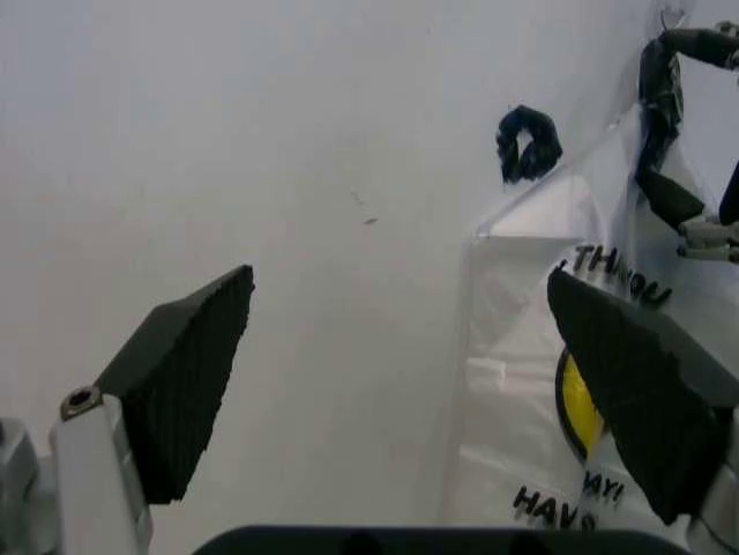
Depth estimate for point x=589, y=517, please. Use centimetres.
37.7

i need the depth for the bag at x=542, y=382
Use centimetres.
32.0

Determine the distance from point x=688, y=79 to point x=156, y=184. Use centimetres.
49.6

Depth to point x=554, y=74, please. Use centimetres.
34.1

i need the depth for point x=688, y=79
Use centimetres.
34.7

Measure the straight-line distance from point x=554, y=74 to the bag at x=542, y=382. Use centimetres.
20.9

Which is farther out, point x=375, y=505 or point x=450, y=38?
point x=375, y=505

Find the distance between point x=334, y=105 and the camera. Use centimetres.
33.3

